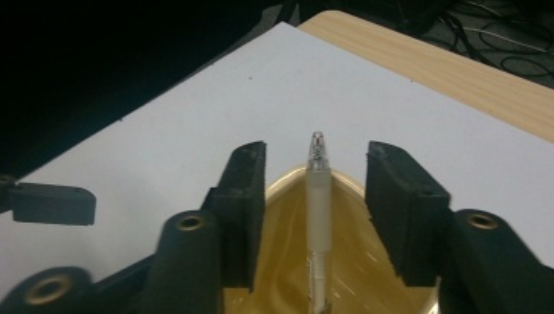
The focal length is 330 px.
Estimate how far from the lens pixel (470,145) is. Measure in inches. 10.9
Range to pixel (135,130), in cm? 34.8
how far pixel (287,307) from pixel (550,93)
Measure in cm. 33.4
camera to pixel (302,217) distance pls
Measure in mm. 178
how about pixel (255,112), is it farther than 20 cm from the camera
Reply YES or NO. YES
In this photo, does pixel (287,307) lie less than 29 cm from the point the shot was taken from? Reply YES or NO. YES
